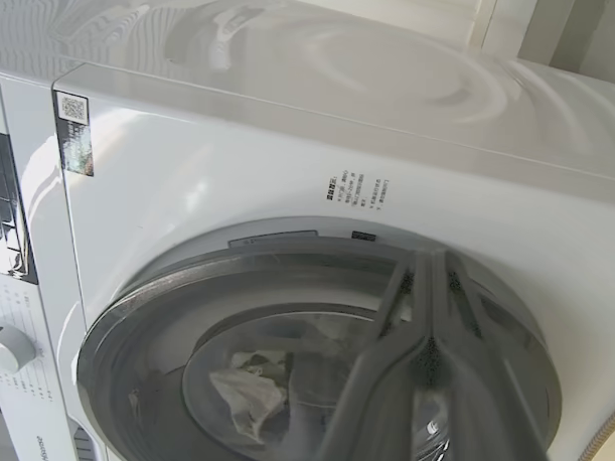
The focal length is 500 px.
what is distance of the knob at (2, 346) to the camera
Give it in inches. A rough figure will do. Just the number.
21

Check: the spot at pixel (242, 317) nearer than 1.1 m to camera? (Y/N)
Y

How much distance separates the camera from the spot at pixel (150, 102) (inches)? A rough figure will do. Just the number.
15

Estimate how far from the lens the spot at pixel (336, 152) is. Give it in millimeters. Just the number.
366

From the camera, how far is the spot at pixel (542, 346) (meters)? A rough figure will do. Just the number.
0.39

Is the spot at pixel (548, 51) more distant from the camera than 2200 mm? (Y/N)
N

